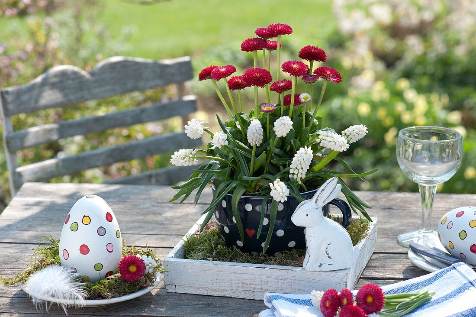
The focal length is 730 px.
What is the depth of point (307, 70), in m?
0.772
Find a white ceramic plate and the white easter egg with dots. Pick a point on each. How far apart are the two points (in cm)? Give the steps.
White ceramic plate: pixel (107, 301), depth ≈ 74.2 cm
White easter egg with dots: pixel (91, 240), depth ≈ 76.3 cm
Offset across the image ≈ 6.3 cm
Depth offset = 76.3 - 74.2 = 2.1 cm
Total distance = sqrt(offset across the image^2 + depth offset^2) = sqrt(6.3^2 + 2.1^2) = 6.6 cm
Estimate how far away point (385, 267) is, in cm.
85.3
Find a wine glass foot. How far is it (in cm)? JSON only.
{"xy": [419, 238], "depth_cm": 90.0}
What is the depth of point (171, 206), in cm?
107.7
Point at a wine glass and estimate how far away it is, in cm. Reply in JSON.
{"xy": [428, 170], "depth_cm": 84.7}
